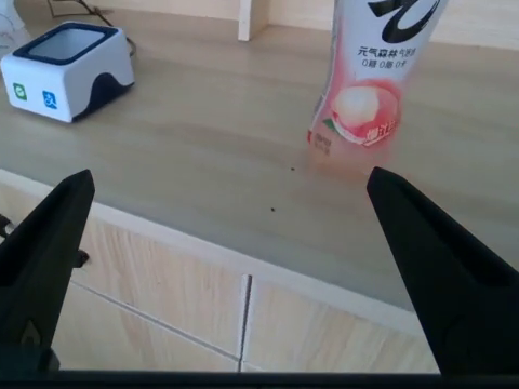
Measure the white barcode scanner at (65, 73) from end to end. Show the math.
True size ≈ 14.3 cm
Endpoints: (9, 102), (125, 44)
Apparent size = √((125 − 9)² + (102 − 44)²) = 130 px
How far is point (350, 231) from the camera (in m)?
0.263
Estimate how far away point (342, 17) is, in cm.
22.1
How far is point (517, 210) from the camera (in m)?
0.273
